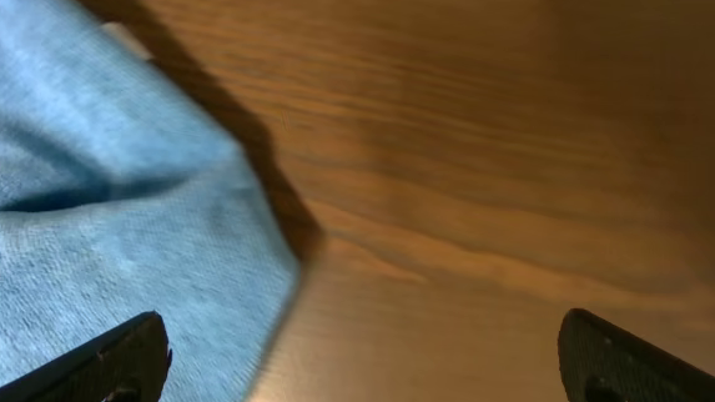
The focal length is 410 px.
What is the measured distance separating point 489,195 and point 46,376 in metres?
0.196

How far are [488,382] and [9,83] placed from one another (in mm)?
290

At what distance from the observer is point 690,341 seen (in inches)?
8.68

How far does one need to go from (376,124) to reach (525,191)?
8.8cm

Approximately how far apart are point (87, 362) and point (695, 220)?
0.275m

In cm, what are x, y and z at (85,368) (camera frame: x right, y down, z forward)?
(-4.8, 3.0, 7.1)

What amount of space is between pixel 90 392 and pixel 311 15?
0.193m

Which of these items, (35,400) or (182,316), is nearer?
(35,400)

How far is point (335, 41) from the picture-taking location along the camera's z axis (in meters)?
0.212

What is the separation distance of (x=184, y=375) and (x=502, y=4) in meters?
0.256

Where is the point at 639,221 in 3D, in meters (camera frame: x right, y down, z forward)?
(0.153, 0.011, 0.218)

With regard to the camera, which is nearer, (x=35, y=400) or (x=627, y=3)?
(x=35, y=400)

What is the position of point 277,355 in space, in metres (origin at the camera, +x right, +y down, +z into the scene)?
(-0.043, 0.082, 0.217)

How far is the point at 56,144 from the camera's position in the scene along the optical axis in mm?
203

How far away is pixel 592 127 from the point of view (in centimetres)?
21.6

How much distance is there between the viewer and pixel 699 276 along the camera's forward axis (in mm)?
219

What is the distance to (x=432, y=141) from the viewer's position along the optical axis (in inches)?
8.45

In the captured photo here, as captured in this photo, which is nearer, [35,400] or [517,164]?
[35,400]

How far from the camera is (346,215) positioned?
21.5 centimetres

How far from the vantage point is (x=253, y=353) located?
210mm

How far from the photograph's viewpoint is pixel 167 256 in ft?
0.665
